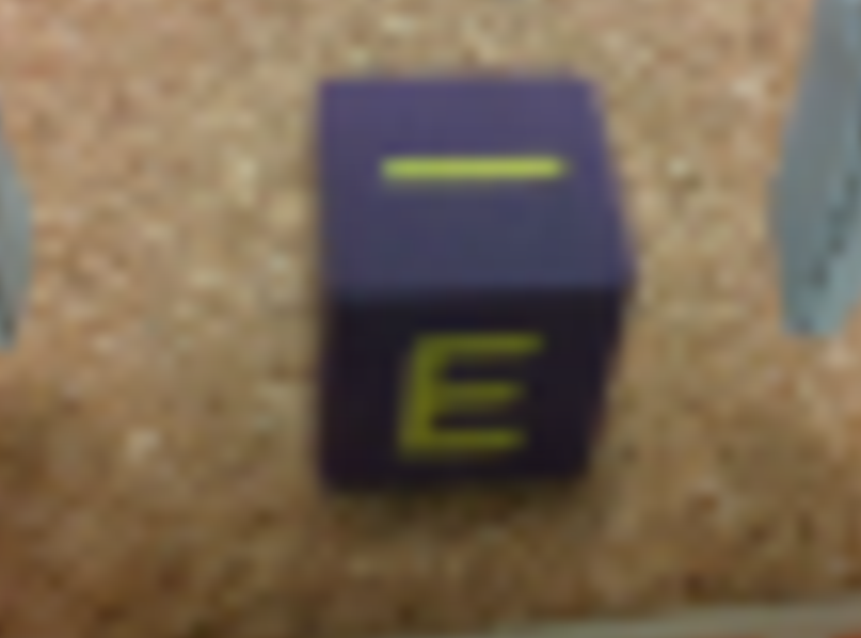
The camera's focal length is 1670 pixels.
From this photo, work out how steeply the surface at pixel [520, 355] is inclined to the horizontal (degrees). 88
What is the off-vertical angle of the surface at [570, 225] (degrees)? 86
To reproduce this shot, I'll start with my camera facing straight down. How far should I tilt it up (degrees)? 40
